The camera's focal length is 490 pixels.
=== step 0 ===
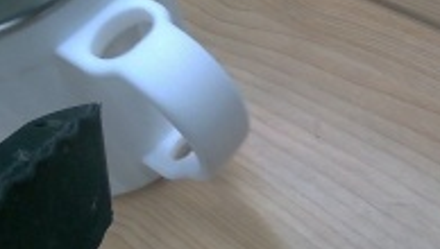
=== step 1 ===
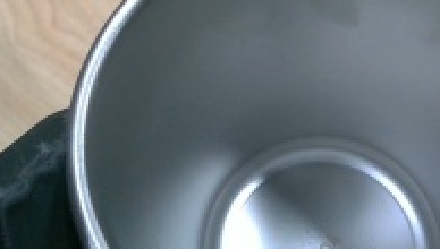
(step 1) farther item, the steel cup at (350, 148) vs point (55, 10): point (55, 10)
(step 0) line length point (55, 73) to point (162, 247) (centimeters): 8.6
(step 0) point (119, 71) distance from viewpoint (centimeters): 12.6
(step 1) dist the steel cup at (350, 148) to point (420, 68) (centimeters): 2.6
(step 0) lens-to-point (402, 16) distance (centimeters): 22.3
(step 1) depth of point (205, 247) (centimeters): 10.0
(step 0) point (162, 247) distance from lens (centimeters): 19.6
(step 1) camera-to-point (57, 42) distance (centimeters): 34.6
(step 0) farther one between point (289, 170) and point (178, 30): point (289, 170)
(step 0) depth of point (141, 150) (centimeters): 18.3
